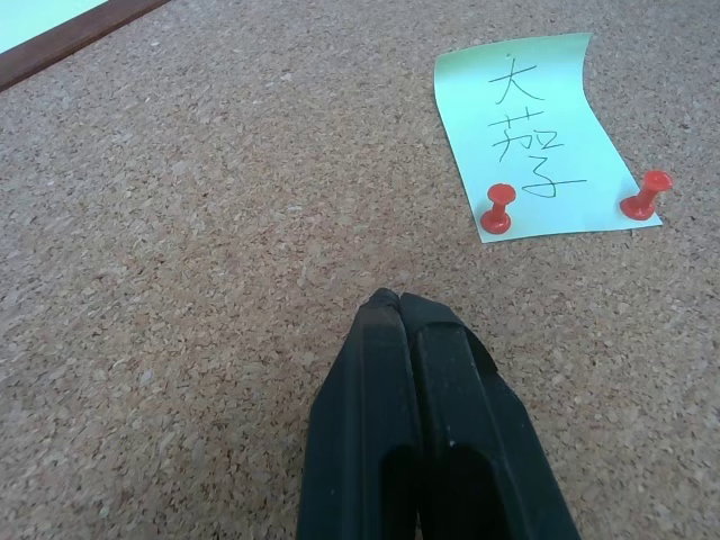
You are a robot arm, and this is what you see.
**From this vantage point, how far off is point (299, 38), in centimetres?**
17.2

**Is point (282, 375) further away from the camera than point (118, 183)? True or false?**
false

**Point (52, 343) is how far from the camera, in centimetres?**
10.4

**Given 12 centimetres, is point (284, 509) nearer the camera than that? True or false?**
true

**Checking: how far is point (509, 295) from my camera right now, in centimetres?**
10.9

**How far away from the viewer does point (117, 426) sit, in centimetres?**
9.4

